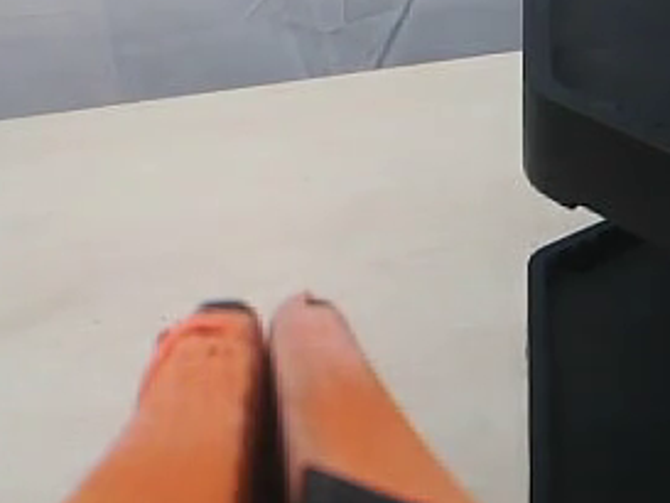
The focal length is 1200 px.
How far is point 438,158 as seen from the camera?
633 millimetres

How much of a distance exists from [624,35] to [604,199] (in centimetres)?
6.1

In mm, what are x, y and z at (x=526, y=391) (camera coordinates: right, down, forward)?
(72, 51, 478)

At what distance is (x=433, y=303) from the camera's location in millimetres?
530

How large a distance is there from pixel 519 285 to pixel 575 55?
0.232 metres

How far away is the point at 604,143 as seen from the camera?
0.278 meters

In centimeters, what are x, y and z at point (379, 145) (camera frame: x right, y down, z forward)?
(2.4, -5.6, 64.9)

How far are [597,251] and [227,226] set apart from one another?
6.90 inches

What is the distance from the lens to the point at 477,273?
545mm

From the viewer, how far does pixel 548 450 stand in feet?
1.431

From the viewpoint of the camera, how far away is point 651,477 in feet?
1.403

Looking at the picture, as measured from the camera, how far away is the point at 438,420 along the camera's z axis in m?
0.470

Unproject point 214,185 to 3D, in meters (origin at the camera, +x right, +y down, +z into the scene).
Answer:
(-0.062, -0.034, 0.624)

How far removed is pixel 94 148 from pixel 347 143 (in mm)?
141

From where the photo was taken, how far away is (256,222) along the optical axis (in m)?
0.589

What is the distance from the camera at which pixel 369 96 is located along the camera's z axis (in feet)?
2.288

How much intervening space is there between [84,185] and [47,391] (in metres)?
0.166
